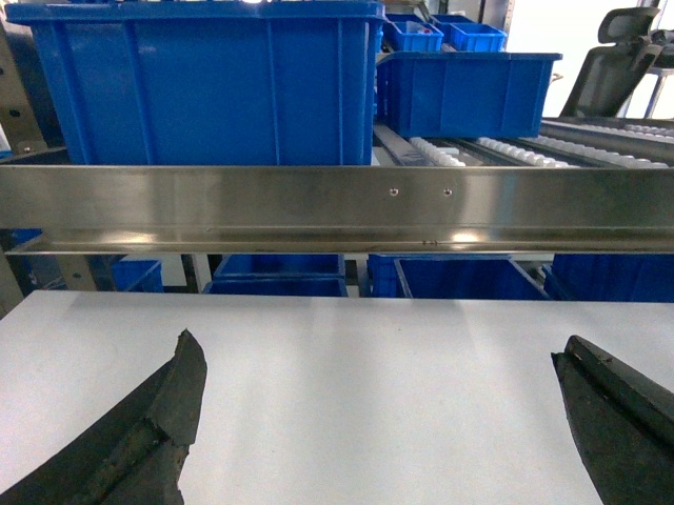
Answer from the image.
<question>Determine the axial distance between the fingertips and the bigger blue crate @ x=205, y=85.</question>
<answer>The forward distance from the fingertips along the tool axis to the bigger blue crate @ x=205, y=85 is 382 mm.</answer>
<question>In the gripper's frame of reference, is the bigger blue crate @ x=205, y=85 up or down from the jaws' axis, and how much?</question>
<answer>The up/down offset of the bigger blue crate @ x=205, y=85 from the tool axis, in the gripper's own frame, is 7 mm up.</answer>
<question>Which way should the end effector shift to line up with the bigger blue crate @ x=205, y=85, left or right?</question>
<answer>With respect to the fingers, the bigger blue crate @ x=205, y=85 is located on the left.</answer>
